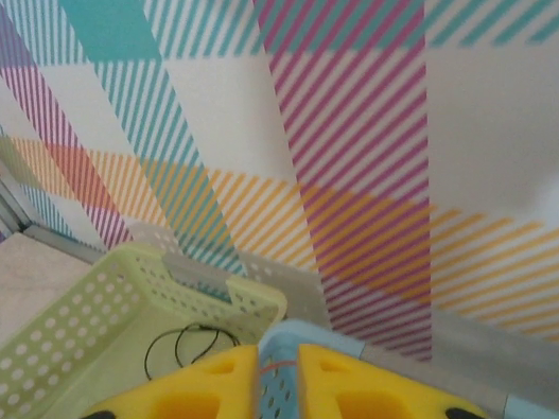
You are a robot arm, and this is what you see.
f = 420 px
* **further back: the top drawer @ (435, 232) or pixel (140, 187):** not in this picture
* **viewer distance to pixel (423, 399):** 2.6in
